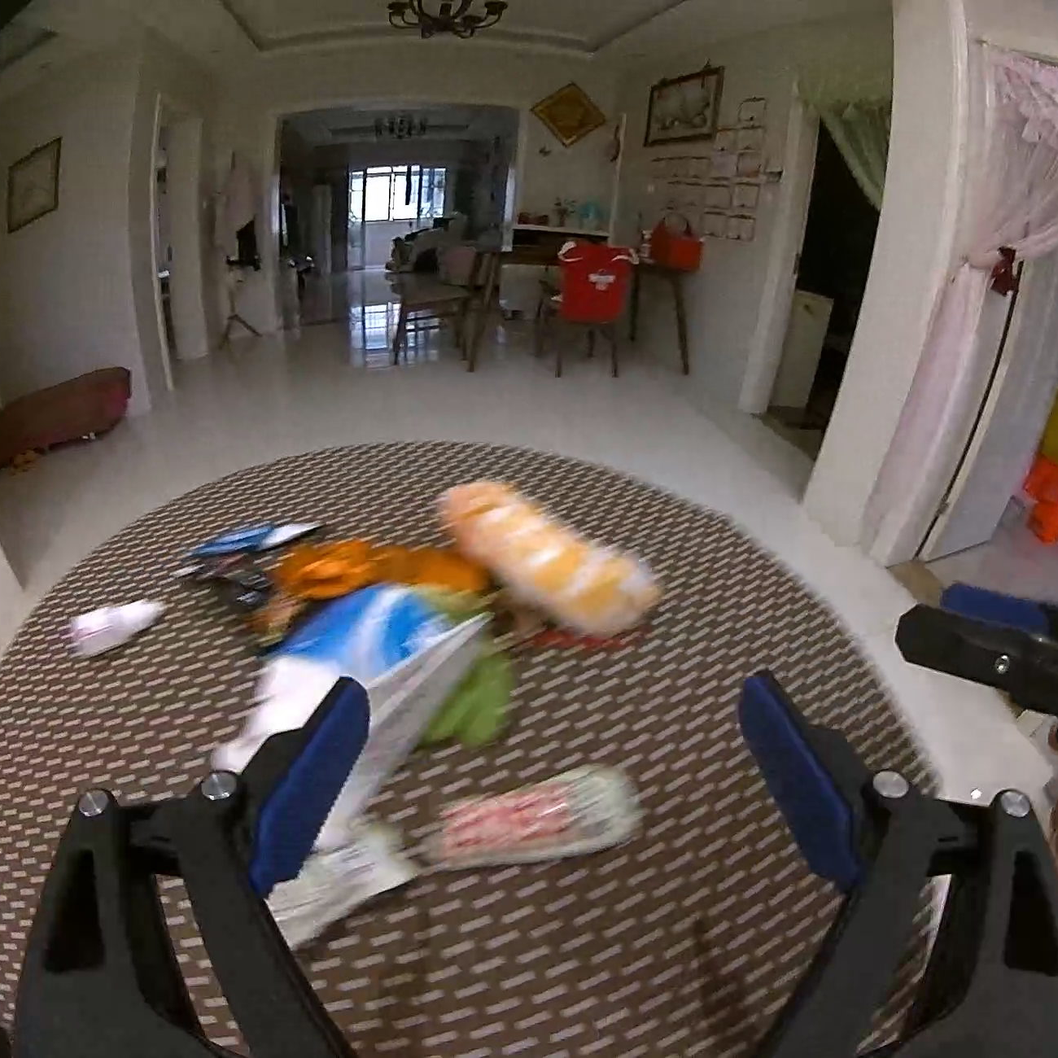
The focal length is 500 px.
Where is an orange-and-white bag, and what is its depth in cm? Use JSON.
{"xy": [548, 561], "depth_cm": 24.6}
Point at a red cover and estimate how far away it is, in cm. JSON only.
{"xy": [597, 284], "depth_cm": 266.0}
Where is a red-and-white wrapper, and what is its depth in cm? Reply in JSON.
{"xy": [539, 814], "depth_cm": 16.6}
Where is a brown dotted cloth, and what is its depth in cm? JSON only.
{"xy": [629, 936], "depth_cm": 12.8}
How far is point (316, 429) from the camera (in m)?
2.14
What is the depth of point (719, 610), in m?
0.27
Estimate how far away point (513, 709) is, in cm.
20.7
